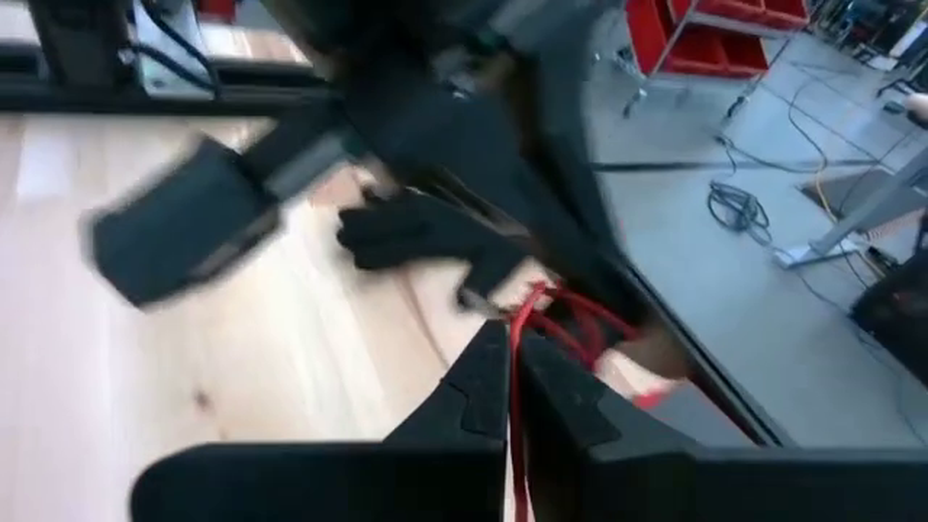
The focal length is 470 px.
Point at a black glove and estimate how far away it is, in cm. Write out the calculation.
Pixel: (398, 231)
Edge pixels: (340, 212), (510, 273)
Apparent size = sqrt((510 - 340)^2 + (273 - 212)^2) = 181 px
Physical size ≈ 13.9 cm
Distance from the camera = focal length * physical size / apparent size = 470 * 13.9 / 181 = 36.1 cm
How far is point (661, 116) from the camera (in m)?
2.931
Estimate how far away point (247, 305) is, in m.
0.293
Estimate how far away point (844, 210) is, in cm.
261.5
